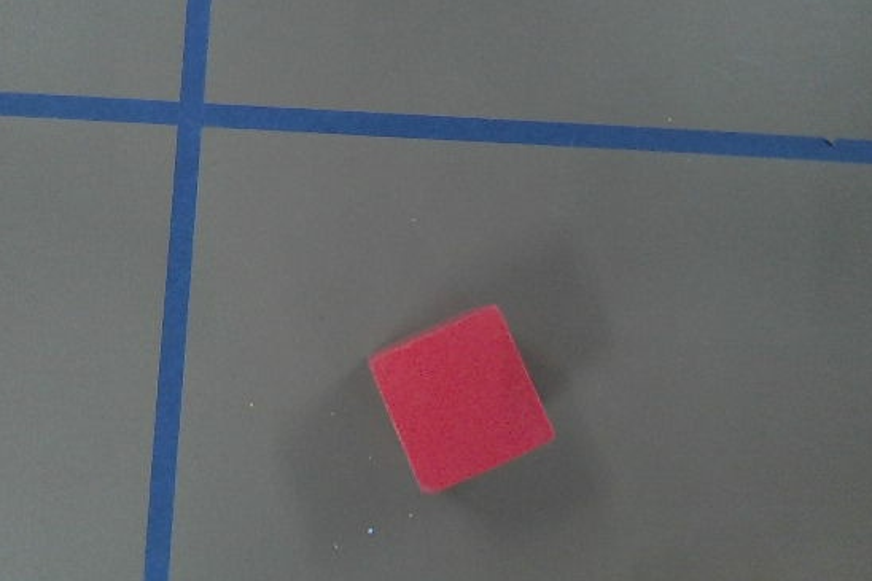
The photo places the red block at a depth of 250 millimetres.
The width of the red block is 49 millimetres.
